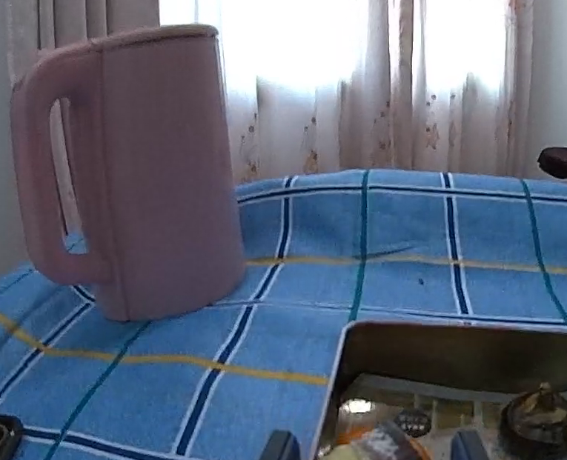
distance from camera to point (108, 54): 10.9 inches
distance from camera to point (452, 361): 8.3 inches
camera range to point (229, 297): 14.0 inches
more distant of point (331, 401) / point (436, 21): point (436, 21)
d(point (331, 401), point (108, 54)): 10.2 inches
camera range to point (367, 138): 54.6 inches
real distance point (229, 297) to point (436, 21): 62.2 inches
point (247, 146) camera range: 45.1 inches
